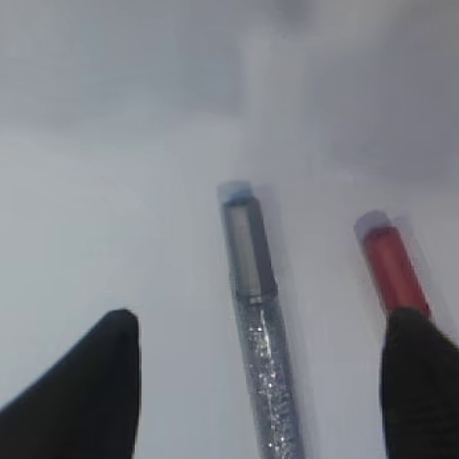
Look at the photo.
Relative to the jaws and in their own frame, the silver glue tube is 0.2 cm to the right, 6.3 cm down and 8.2 cm forward.
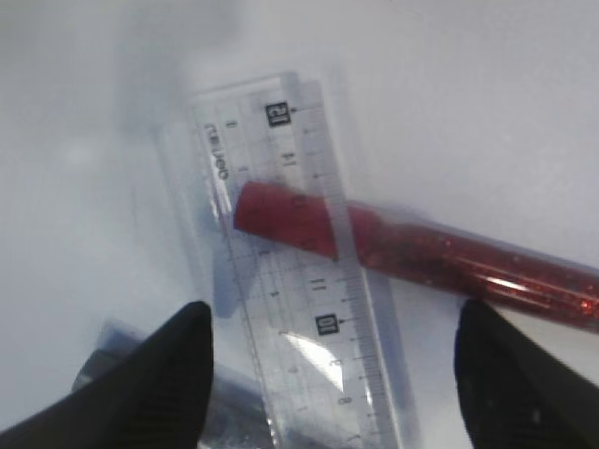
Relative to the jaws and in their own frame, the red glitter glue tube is 5.3 cm to the right, 1.1 cm up and 0.2 cm forward.
